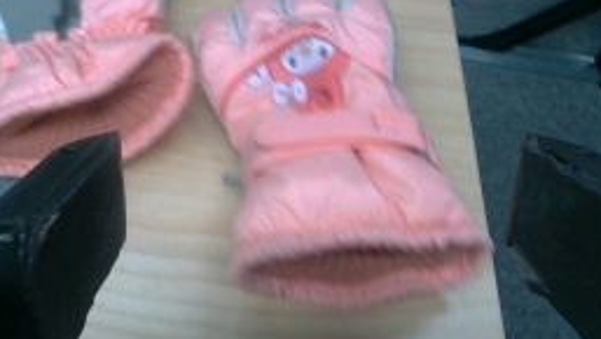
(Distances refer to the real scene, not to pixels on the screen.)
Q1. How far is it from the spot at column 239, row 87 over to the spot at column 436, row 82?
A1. 126 mm

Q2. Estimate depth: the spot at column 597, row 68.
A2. 1287 mm

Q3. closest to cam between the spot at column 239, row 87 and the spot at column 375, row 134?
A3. the spot at column 375, row 134

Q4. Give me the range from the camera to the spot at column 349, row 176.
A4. 182 mm

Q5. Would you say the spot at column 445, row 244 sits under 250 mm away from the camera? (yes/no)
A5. yes

